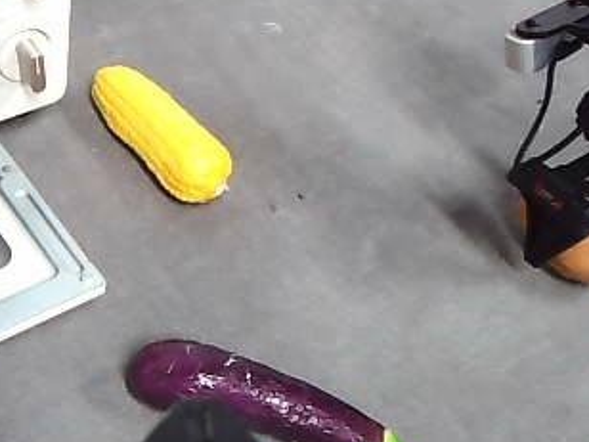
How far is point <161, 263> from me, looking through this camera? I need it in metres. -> 0.554 metres
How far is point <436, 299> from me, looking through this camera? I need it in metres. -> 0.591 metres
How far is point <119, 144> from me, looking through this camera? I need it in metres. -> 0.608 metres
